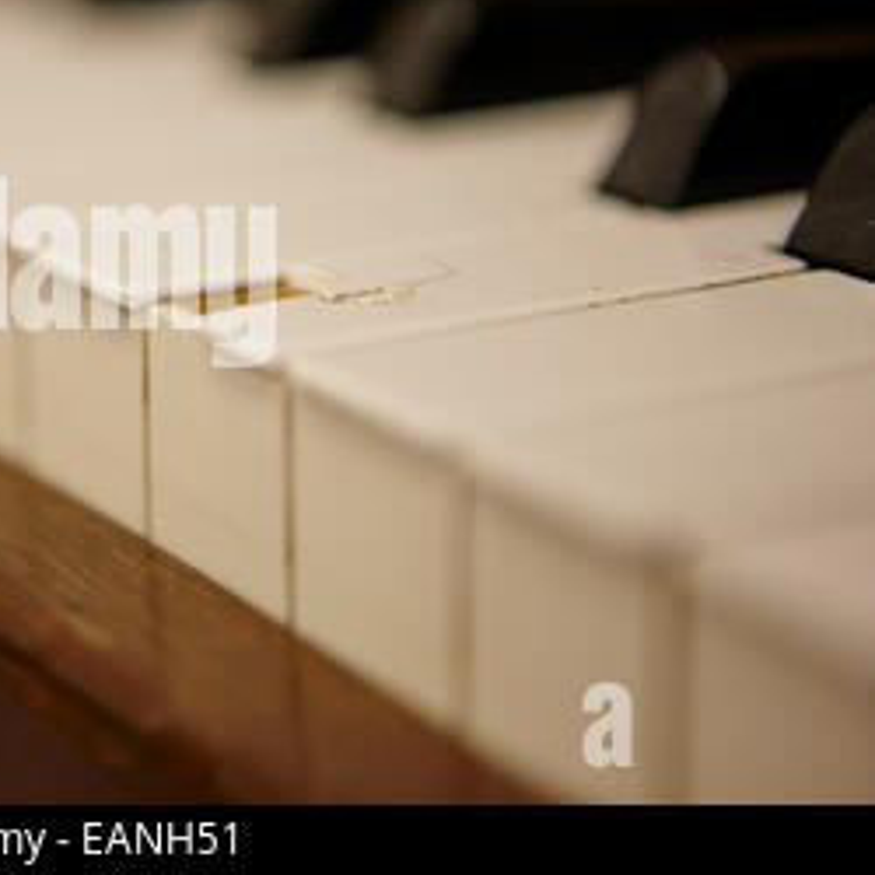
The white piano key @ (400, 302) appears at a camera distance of 11.9 inches.
